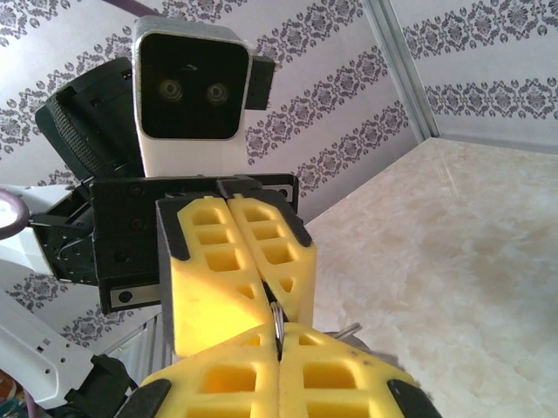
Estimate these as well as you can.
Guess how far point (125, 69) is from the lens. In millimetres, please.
Approximately 203 mm
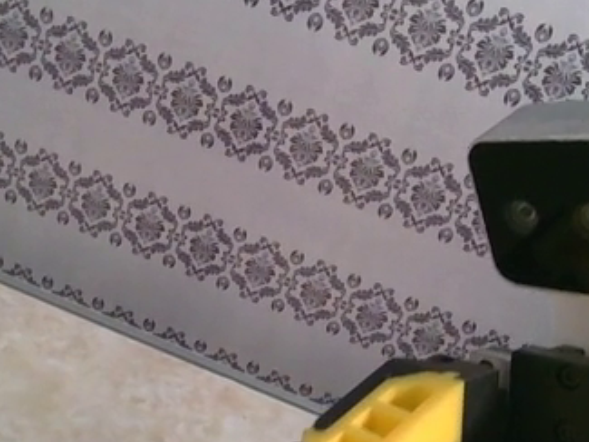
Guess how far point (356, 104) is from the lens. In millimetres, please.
Approximately 641 mm
